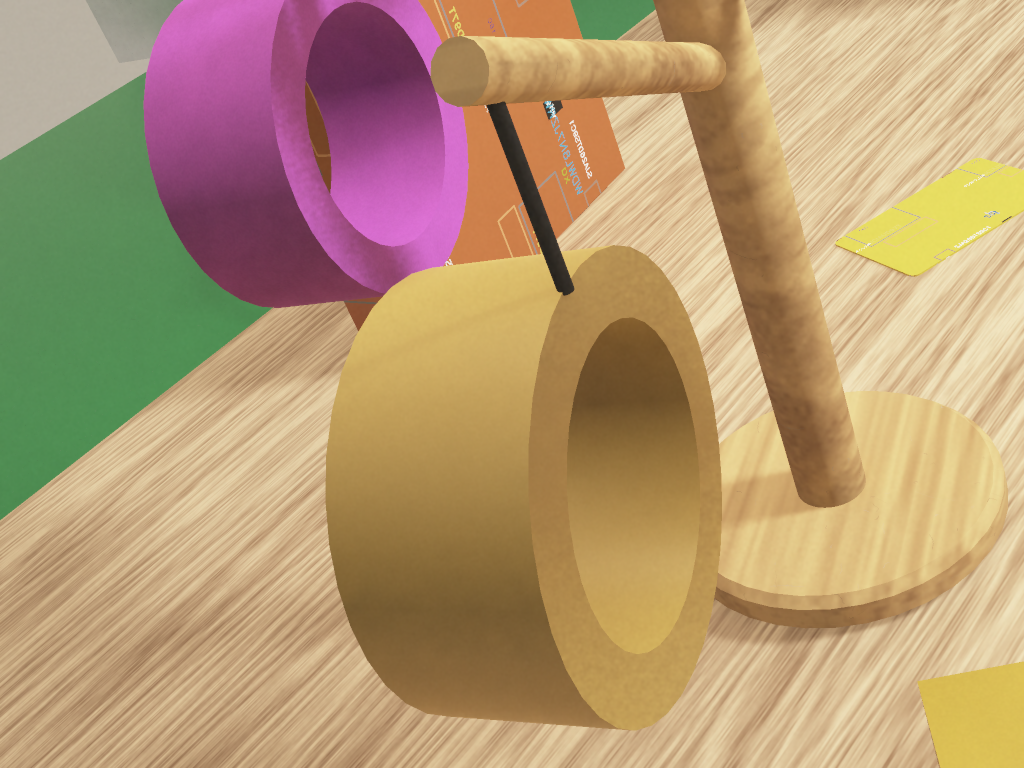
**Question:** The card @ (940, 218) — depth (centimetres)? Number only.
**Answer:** 56.0

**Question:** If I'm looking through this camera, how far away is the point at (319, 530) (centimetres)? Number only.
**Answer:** 53.0

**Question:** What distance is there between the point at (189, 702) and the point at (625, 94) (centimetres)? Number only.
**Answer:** 29.5

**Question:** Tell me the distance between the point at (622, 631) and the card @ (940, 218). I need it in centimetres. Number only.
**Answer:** 33.2

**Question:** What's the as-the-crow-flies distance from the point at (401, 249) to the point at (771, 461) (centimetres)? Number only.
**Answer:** 14.9

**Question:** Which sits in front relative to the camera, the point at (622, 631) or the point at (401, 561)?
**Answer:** point at (401, 561)

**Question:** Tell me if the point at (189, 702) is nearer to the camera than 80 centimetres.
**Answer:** Yes

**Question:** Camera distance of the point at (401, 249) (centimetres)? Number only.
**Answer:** 40.4

